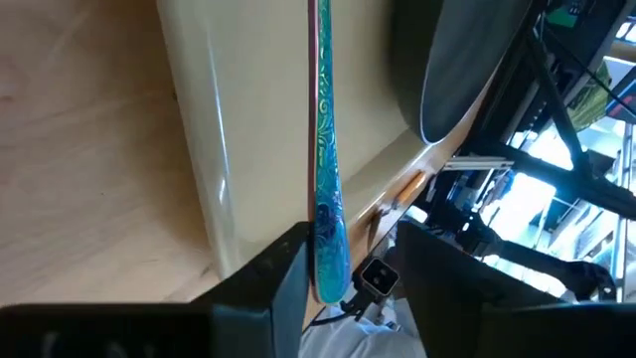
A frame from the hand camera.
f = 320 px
distance from camera to the spot at [483, 252]: 691 mm.
depth reading for the spot at [99, 297]: 117 mm.
sensor-to-spot at [208, 114] distance: 95 mm.
the spot at [49, 219] camera range: 89 mm.
the spot at [376, 233] z-depth: 388 mm.
